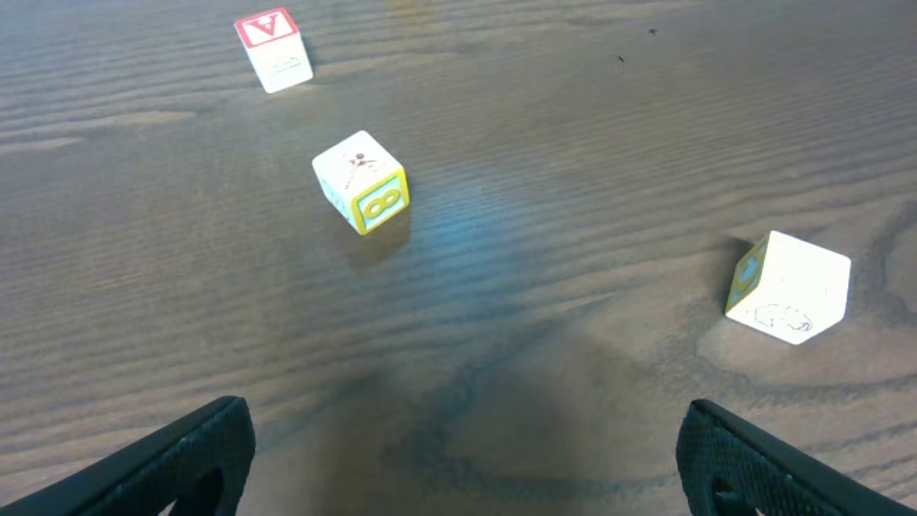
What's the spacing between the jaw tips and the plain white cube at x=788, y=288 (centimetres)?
That's about 14.9cm.
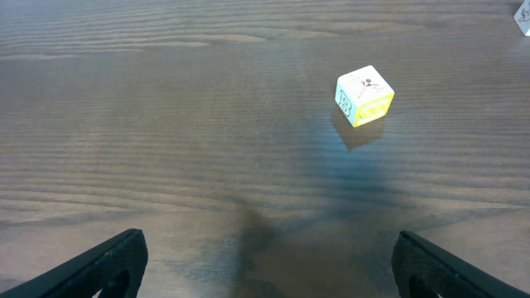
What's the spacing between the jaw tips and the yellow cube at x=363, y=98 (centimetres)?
That's about 14.0cm.
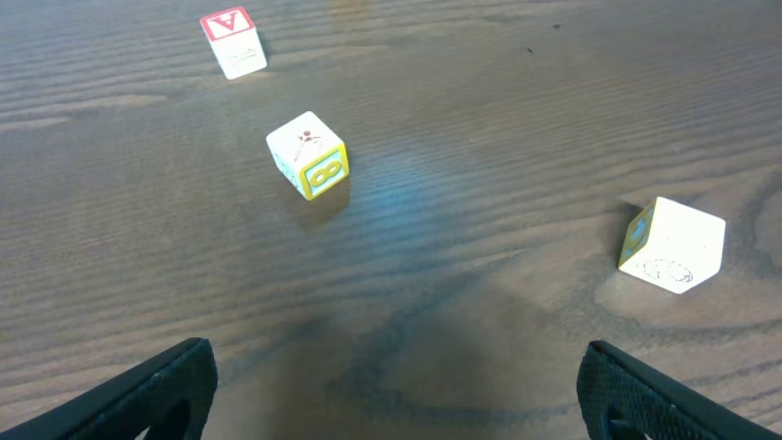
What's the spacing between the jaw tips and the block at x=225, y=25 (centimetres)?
That's about 25.4cm.
